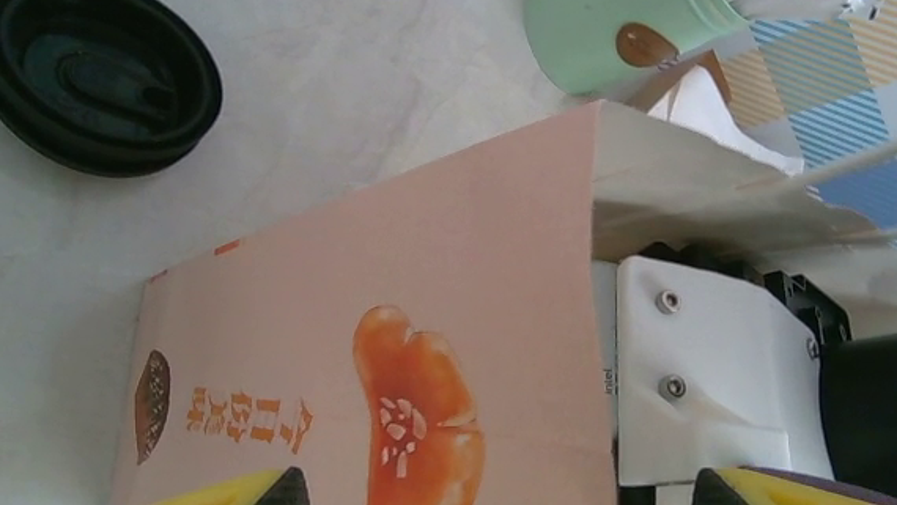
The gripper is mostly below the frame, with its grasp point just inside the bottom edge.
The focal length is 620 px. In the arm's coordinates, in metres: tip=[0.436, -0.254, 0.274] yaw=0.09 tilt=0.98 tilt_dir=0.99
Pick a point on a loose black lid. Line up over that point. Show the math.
Loose black lid: pixel (103, 68)
Spot straight below the gripper: (136, 455)
Error right in the image ≈ -0.030 m
Error up in the image ≈ 0.167 m
Image right, in the arm's axes = (cos(yaw), sin(yaw)) = (cos(0.09), sin(0.09)) = (0.996, 0.090)
Image up, in the arm's axes = (-sin(yaw), cos(yaw)) = (-0.090, 0.996)
Move = error right × image right + error up × image up = -0.030 × (0.996, 0.090) + 0.167 × (-0.090, 0.996) = (-0.045, 0.164) m
New position = tip + move = (0.436, -0.254) + (-0.045, 0.164) = (0.391, -0.090) m
Distance to move = √((-0.045)² + 0.164²) = 0.170 m
Lined up already (within 0.02 m)? 0.170 ≥ 0.02, so no
